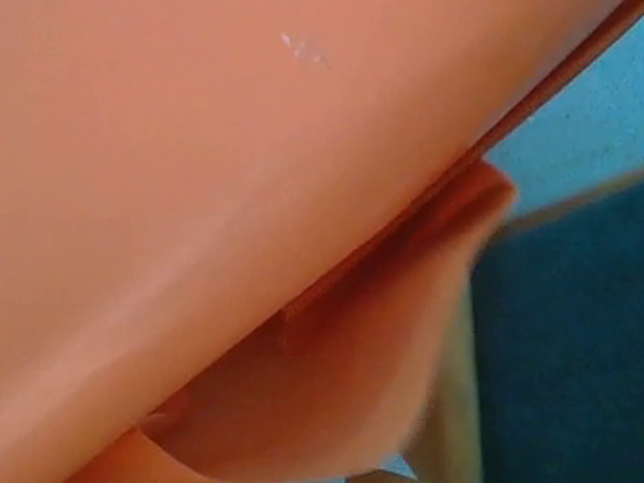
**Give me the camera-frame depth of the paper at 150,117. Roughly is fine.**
Around 6 cm

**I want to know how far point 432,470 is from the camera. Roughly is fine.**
Around 10 cm

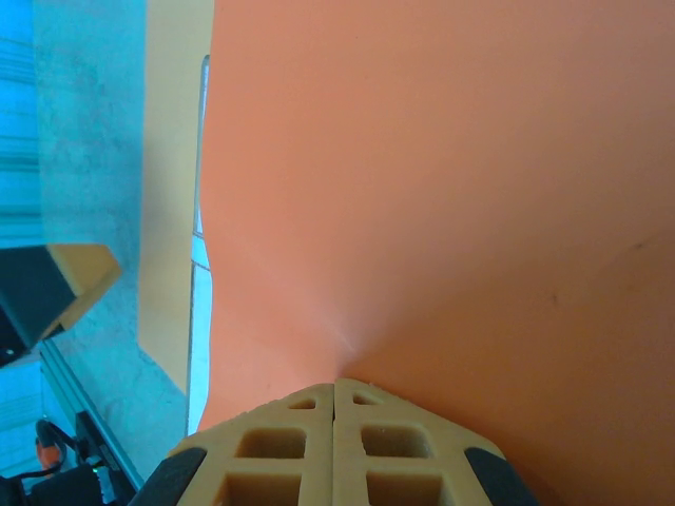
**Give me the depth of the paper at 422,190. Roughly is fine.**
Around 9 cm

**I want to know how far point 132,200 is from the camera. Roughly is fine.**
Around 33 cm

